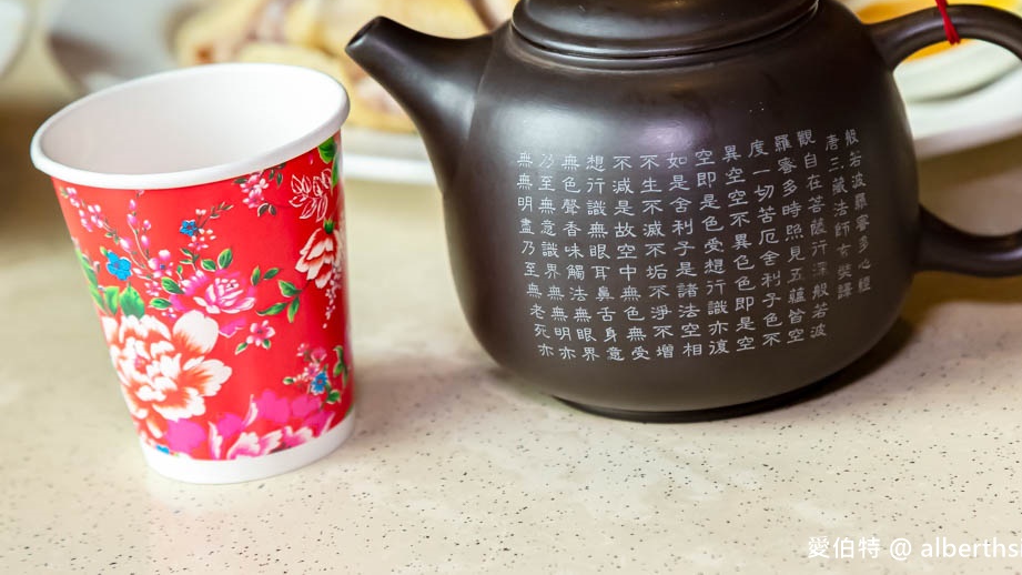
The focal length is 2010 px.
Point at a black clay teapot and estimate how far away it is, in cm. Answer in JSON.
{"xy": [695, 174], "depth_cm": 45.2}
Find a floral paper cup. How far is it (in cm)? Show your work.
Position in the image: (216, 261)
Edge pixels: (179, 70), (256, 476)
Span in the image = √((256 − 179)² + (476 − 70)²) = 413 px
Actual span ≈ 9.8 cm
Depth = focal length × actual span / span in the image = 2010 × 9.8 / 413 = 47.7 cm
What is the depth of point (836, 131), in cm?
46.1
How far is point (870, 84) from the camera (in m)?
0.471
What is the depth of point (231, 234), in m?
0.462
